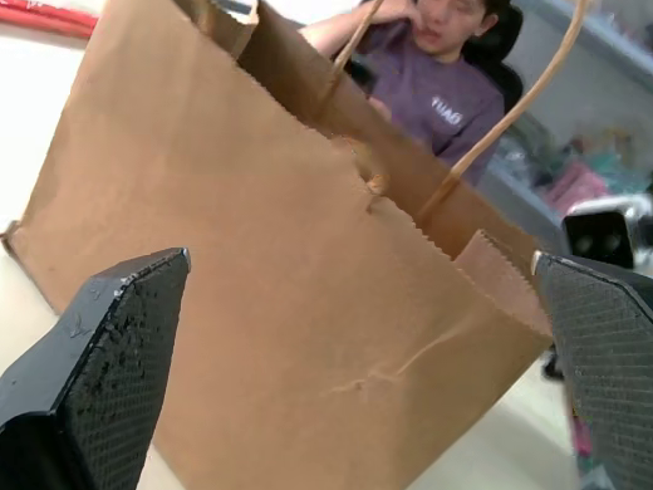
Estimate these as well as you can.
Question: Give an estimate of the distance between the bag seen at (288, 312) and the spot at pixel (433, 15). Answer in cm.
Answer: I get 103.8 cm.

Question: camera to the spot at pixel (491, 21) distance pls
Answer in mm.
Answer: 1083 mm.

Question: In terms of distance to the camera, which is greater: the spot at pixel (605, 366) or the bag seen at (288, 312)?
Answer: The bag seen at (288, 312) is the farther one.

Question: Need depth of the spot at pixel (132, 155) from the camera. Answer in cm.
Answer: Depth: 19.7 cm.

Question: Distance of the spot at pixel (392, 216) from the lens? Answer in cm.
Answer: The camera is 15.4 cm from the spot at pixel (392, 216).

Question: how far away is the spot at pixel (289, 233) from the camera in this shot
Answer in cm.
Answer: The spot at pixel (289, 233) sits about 17.0 cm away.

